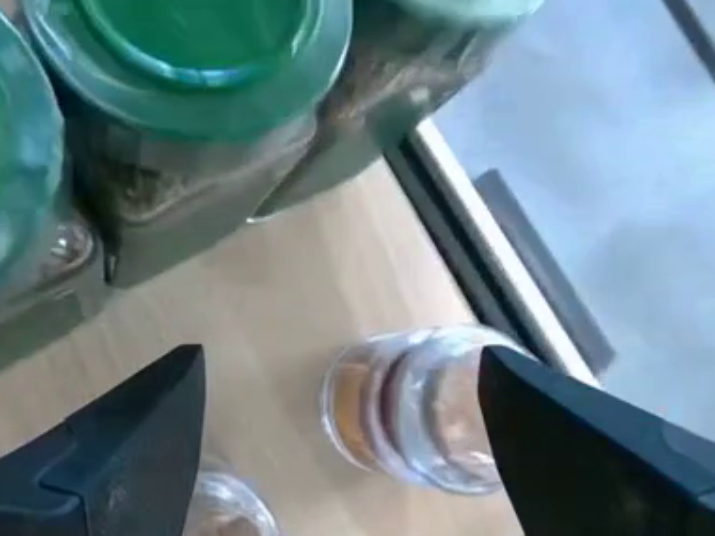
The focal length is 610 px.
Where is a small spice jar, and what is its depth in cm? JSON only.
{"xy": [403, 425], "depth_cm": 13.8}
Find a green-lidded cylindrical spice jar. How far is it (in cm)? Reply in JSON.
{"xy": [190, 17], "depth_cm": 8.6}
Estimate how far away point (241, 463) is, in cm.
17.4
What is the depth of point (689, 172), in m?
1.404
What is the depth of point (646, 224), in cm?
133.1
